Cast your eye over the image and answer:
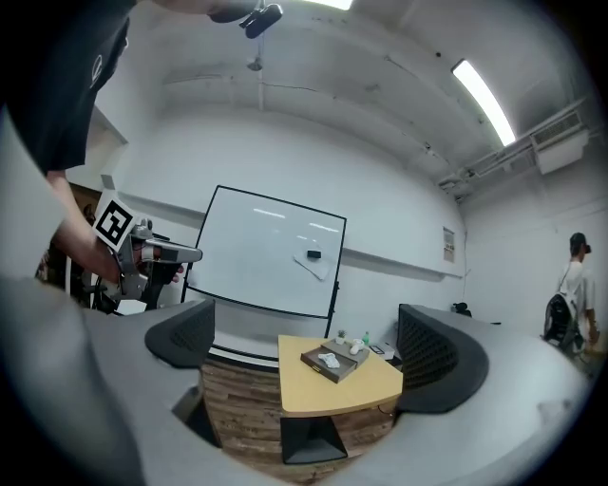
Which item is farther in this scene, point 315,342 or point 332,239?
point 332,239

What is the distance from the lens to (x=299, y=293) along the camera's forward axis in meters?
1.123

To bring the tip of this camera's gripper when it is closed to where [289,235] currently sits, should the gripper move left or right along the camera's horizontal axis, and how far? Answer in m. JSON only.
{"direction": "left", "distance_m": 0.113}

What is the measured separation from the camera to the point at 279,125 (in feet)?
5.297

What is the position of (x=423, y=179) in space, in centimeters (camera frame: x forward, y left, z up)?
(203.4, -215.7, 108.4)

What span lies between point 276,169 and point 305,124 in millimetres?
926

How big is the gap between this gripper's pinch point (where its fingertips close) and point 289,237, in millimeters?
1083

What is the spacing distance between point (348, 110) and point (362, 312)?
8.531ft

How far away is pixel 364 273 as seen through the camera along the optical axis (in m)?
1.615

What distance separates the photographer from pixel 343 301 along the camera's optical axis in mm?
1504

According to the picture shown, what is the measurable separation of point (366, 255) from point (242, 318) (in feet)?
5.087

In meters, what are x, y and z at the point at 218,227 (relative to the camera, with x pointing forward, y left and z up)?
(1.083, 0.699, 0.104)

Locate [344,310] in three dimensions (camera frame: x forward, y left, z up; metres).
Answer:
(1.488, -0.459, -0.802)

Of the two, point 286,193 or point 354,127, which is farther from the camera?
point 354,127

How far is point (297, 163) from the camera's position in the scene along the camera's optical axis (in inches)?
60.88

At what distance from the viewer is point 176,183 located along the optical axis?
124.2 cm

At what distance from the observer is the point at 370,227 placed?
1.573m

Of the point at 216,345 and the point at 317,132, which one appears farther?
the point at 317,132

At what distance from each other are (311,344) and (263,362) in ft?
2.859

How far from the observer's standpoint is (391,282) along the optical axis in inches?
66.10

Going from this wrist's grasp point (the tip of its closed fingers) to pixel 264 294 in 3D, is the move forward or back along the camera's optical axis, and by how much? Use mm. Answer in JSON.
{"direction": "forward", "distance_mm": 964}

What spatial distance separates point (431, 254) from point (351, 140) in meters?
2.106

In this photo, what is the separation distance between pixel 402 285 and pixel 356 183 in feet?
4.939

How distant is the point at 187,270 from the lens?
968 millimetres

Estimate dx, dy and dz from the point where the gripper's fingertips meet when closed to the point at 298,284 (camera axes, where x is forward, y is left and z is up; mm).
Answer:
(1027, 33, -309)

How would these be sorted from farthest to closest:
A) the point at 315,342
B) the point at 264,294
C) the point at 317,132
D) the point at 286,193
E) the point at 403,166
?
the point at 403,166
the point at 317,132
the point at 286,193
the point at 264,294
the point at 315,342

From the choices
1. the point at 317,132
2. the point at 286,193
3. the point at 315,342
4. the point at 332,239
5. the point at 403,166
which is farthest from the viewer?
the point at 403,166
